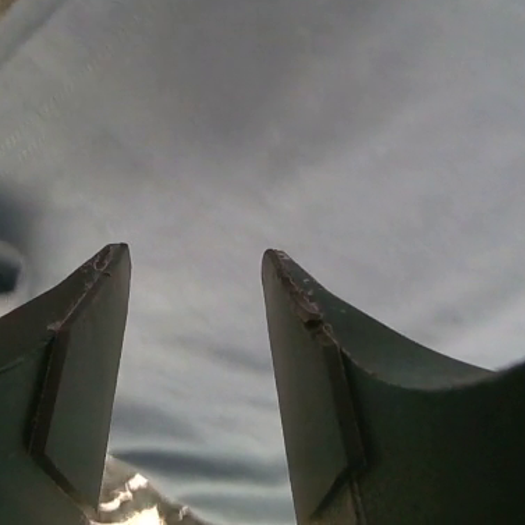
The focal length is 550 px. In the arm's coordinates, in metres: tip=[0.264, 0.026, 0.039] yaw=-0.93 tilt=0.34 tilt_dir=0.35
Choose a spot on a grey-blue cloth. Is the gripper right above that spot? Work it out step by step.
Grey-blue cloth: pixel (359, 66)
Spot straight below the gripper: (186, 200)
Error right in the picture ~ 0.051 m
Error up in the picture ~ 0.045 m
Picture right, in the arm's axes = (cos(yaw), sin(yaw)) = (cos(-0.93), sin(-0.93)) = (0.598, -0.802)
Picture up, in the arm's axes = (-sin(yaw), cos(yaw)) = (0.802, 0.598)
Move = error right * picture right + error up * picture up = 0.051 * (0.598, -0.802) + 0.045 * (0.802, 0.598) = (0.067, -0.014) m
Goal = tip + move = (0.264, 0.026) + (0.067, -0.014) = (0.331, 0.012) m
Length of the move = sqrt(0.067**2 + (-0.014)**2) = 0.068 m
Lined up (within 0.02 m)? 0.068 >= 0.02, so no
